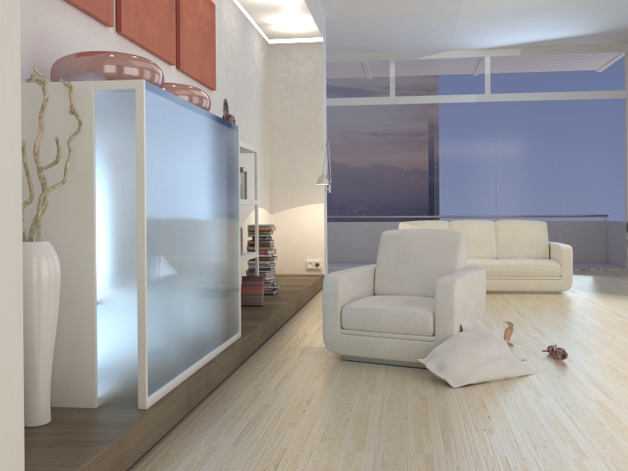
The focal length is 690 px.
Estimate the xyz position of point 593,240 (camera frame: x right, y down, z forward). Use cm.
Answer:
(447, 7, 1094)

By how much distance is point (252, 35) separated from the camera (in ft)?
26.1

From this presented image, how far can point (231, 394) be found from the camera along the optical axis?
12.4 ft

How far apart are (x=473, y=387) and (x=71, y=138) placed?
2503mm

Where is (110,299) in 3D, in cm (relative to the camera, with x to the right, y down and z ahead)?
(-87, 27, 294)

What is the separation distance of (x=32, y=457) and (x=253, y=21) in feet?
21.3

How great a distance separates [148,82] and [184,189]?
2.13ft

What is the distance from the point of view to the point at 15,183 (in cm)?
189

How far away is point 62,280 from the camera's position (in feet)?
9.69

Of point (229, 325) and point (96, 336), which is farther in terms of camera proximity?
point (229, 325)

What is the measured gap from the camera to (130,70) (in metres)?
3.12

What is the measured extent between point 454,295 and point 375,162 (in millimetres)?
13268

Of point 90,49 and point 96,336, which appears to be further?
point 90,49

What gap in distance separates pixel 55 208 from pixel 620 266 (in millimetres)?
9983

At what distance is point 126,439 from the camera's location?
265 centimetres

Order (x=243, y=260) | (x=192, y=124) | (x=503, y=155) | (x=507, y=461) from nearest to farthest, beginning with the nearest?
(x=507, y=461)
(x=192, y=124)
(x=243, y=260)
(x=503, y=155)

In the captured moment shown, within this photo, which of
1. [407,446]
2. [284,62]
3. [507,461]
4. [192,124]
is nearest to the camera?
[507,461]

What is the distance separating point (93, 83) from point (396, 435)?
6.62ft

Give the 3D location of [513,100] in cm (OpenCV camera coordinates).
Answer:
(322, -218, 1101)

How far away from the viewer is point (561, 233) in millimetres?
11003

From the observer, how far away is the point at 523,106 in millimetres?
11007

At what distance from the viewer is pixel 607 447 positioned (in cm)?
290
